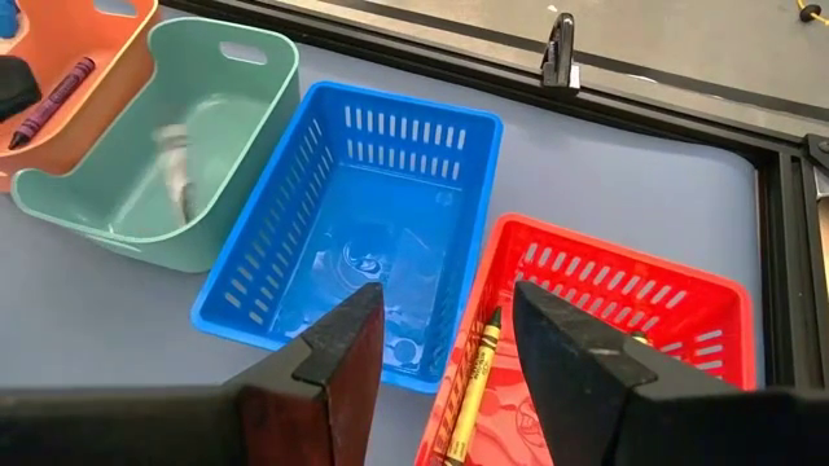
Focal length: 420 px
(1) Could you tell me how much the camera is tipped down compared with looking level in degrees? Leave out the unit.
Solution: 61
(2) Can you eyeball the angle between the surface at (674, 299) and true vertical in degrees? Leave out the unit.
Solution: 11
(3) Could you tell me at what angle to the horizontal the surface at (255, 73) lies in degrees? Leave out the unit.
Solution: 80
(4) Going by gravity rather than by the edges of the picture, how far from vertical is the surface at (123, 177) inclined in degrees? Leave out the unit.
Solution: 2
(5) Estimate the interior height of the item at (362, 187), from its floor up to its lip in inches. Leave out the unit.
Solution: 2
